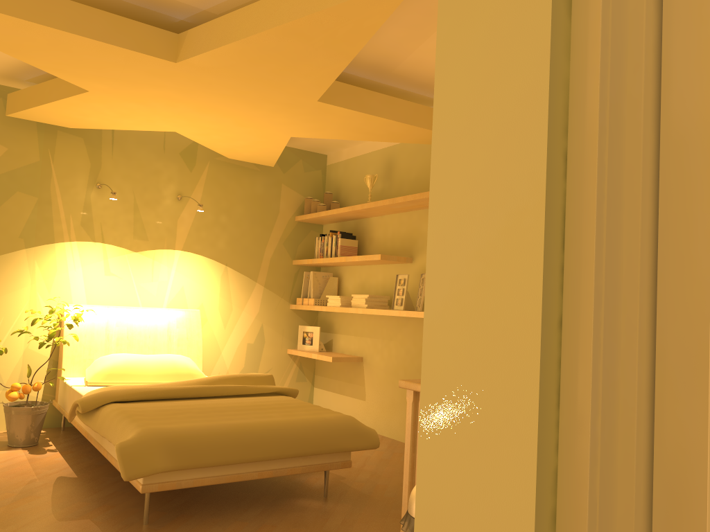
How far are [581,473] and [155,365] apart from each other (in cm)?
353

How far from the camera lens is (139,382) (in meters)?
4.05

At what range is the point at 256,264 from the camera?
5.37 metres

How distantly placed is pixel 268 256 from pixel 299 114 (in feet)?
6.17

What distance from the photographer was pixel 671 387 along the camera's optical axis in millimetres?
1144

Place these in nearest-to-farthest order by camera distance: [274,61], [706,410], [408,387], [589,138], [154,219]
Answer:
1. [706,410]
2. [589,138]
3. [408,387]
4. [274,61]
5. [154,219]

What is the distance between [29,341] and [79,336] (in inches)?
13.3

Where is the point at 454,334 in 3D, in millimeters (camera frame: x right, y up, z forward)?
(221, -151, 1363)

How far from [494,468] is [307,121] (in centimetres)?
308

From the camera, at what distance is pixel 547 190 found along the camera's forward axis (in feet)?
3.91

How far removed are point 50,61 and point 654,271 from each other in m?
3.09

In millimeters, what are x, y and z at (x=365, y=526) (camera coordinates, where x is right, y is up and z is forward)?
(48, -1172, 2761)

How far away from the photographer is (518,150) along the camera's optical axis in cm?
125

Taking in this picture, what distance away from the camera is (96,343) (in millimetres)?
4445

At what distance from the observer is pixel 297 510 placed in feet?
9.63

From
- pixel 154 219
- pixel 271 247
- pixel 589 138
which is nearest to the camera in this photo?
pixel 589 138

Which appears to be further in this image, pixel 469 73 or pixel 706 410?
pixel 469 73

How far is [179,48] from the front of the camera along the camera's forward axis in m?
3.07

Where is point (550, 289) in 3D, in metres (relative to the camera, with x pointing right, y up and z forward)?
(0.38, -0.05, 1.19)

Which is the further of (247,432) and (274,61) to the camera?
(274,61)

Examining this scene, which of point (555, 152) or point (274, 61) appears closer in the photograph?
point (555, 152)

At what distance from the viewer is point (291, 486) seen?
331cm

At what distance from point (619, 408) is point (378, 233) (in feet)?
12.8
